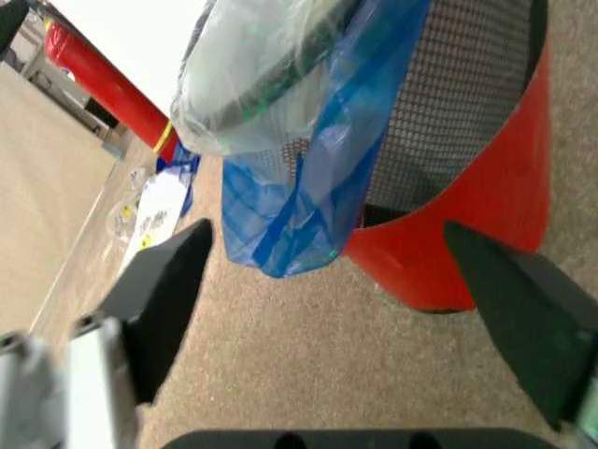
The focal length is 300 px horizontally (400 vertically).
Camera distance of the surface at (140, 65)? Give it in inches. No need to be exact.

Approximately 32 inches

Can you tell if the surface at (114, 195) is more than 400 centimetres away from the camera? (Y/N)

N

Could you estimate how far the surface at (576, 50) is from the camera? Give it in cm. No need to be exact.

Approximately 31 centimetres

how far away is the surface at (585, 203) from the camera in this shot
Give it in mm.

Approximately 256 millimetres

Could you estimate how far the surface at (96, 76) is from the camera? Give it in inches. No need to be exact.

Approximately 34 inches

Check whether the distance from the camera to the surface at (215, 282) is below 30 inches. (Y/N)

Y

